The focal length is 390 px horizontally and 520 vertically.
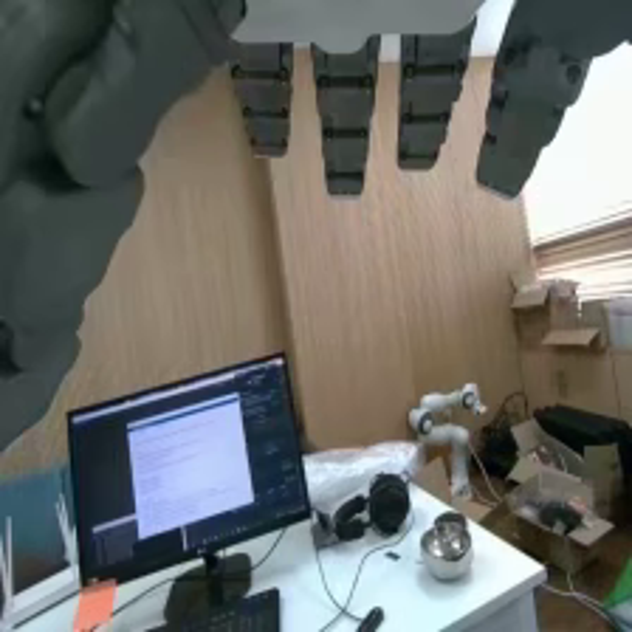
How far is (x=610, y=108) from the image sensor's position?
8.830 ft

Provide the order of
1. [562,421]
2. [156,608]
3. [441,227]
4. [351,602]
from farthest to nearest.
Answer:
1. [441,227]
2. [562,421]
3. [156,608]
4. [351,602]

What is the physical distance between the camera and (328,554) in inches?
38.44

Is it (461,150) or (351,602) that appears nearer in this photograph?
(351,602)

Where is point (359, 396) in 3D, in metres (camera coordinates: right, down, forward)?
(0.269, 0.419, 2.626)

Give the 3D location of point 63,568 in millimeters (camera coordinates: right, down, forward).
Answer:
(-1410, 1053, 2107)

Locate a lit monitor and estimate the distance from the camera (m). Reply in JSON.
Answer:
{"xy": [193, 458], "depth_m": 0.946}

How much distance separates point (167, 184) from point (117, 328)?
30.20 inches

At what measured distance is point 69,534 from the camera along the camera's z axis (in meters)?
1.14

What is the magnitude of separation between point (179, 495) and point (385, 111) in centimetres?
267.3

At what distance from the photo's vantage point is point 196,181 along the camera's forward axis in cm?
258.1

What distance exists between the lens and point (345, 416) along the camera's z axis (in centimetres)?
258.2

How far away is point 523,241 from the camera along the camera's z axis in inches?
131.62

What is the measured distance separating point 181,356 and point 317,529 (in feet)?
5.55

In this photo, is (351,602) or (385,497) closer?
(351,602)

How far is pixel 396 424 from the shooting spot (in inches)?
106.39

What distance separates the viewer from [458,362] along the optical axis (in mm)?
3064

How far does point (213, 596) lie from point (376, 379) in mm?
1908
